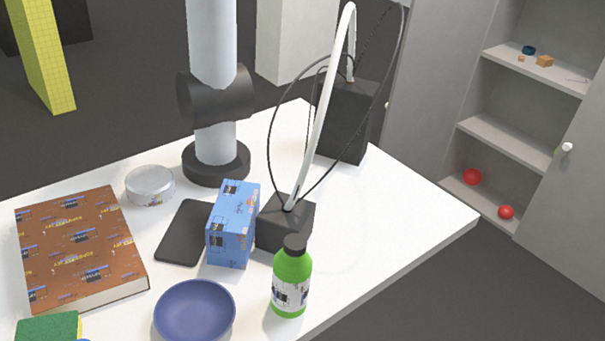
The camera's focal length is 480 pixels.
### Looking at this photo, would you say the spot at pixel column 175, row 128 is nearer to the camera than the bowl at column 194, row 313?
no

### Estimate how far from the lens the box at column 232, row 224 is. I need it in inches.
Roughly 26.9 inches.

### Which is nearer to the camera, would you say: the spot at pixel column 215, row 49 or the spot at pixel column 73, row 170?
It's the spot at pixel column 215, row 49.

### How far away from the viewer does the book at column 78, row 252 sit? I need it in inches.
It's about 26.5 inches away.

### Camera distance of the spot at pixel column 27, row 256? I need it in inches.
25.9 inches or so.

